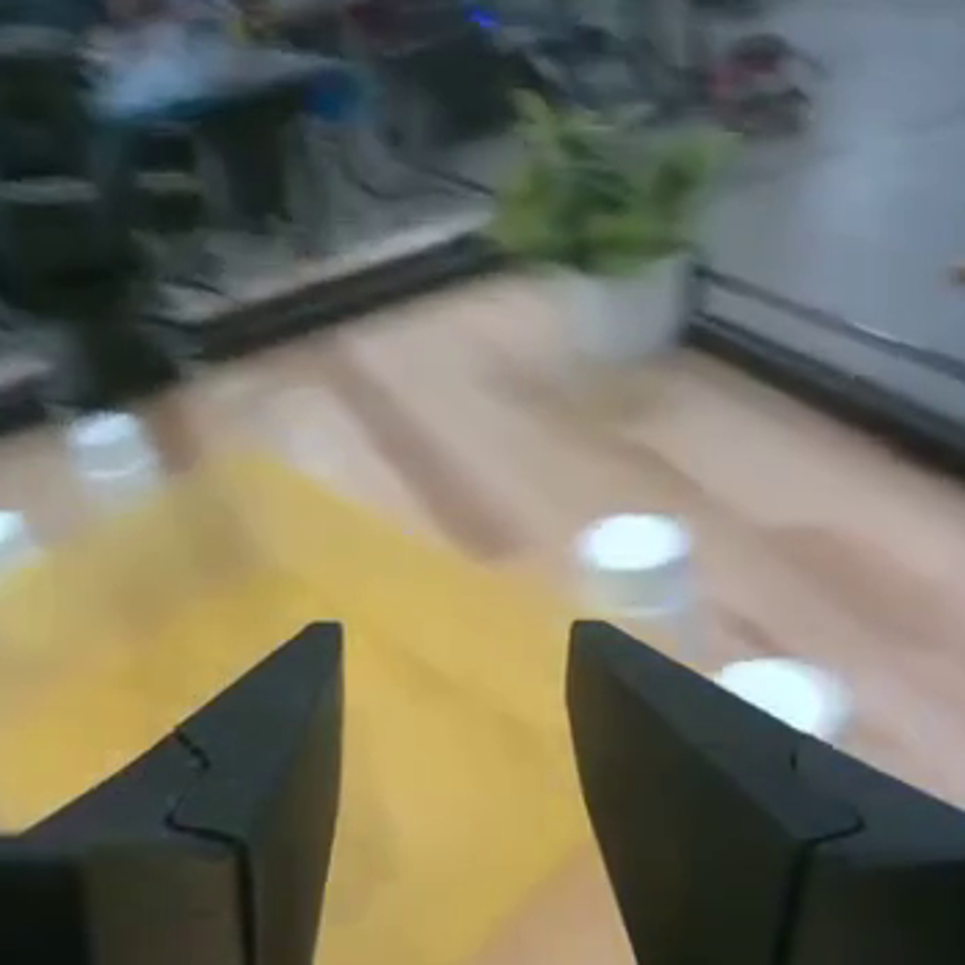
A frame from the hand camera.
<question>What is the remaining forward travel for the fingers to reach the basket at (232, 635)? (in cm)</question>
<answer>29.3 centimetres</answer>
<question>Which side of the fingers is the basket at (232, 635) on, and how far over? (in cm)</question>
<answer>left by 8.1 centimetres</answer>
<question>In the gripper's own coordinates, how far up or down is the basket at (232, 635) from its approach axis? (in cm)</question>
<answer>down by 16.1 centimetres</answer>
